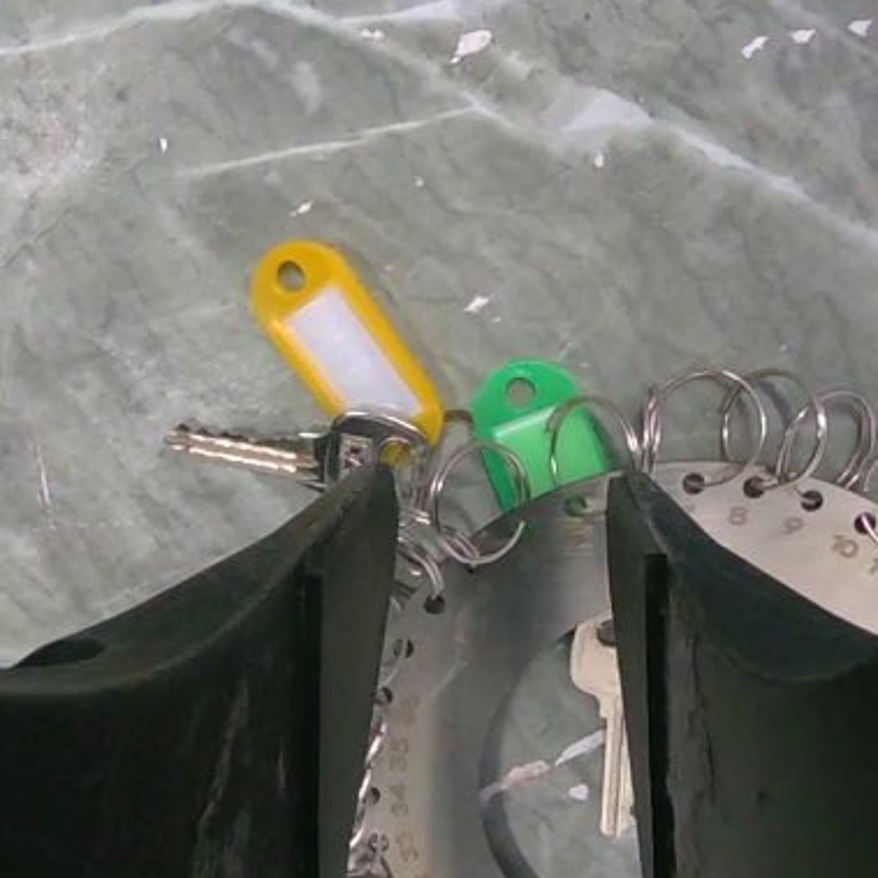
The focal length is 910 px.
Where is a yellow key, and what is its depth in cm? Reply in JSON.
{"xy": [341, 339], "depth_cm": 17.7}
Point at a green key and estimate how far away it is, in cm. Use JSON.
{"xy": [524, 422], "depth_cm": 17.8}
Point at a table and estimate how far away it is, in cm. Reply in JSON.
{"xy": [821, 103], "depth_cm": 17.0}
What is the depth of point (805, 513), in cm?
18.2
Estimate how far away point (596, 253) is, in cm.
17.5
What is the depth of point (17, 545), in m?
0.19
